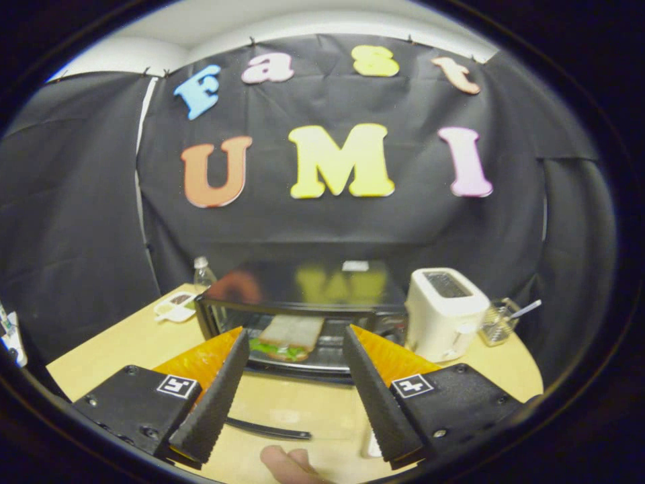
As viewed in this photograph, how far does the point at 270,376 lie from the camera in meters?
0.354

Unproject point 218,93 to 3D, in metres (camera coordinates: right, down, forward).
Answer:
(-0.426, -0.767, 0.657)

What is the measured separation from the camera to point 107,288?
589 millimetres

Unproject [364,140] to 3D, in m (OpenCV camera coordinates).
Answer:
(0.166, -0.417, 0.697)

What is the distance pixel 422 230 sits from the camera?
0.727 metres

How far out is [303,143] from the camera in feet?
2.362

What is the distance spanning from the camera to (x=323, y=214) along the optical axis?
75.4 centimetres

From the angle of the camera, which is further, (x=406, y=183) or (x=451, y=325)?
(x=406, y=183)

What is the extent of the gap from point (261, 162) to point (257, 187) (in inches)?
4.50

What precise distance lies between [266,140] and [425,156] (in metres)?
0.601

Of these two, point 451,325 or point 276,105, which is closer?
point 451,325

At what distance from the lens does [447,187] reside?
676 mm

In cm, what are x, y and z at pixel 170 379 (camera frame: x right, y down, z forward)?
(-6.2, 6.8, 5.6)

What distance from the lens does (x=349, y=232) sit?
0.760 m

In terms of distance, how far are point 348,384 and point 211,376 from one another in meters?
0.337

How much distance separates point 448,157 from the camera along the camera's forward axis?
650 mm

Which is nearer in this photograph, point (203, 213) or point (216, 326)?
point (216, 326)

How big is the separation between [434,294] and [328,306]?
0.239 meters

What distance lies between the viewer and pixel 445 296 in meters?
0.374

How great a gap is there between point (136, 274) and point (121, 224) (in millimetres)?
296

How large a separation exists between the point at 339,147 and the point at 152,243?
102.2 cm
